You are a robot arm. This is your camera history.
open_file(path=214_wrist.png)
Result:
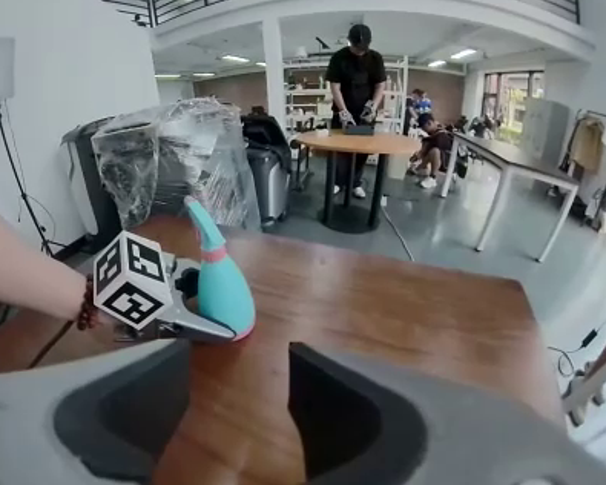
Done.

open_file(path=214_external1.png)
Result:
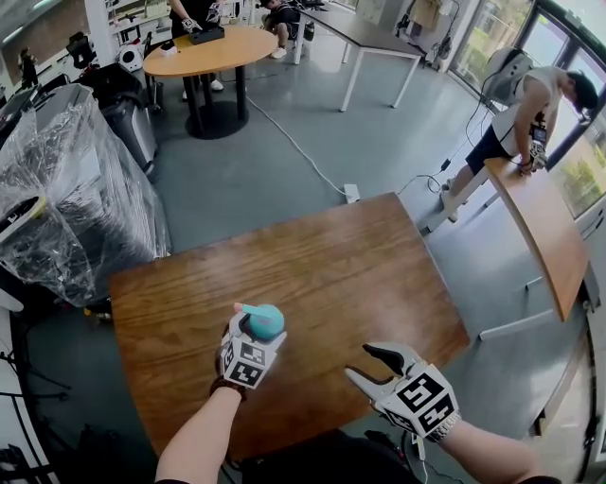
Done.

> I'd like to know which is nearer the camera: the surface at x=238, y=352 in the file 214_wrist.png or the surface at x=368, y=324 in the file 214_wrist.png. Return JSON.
{"result": "surface at x=238, y=352 in the file 214_wrist.png"}
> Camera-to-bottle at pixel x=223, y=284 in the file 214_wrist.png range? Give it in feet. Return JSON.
{"result_ft": 1.0}
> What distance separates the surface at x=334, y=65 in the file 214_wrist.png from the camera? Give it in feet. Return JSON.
{"result_ft": 5.8}
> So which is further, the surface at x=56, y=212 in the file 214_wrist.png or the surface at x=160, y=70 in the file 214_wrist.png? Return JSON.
{"result": "surface at x=160, y=70 in the file 214_wrist.png"}
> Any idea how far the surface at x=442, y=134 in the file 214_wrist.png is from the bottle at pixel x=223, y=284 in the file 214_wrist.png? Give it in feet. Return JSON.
{"result_ft": 10.8}
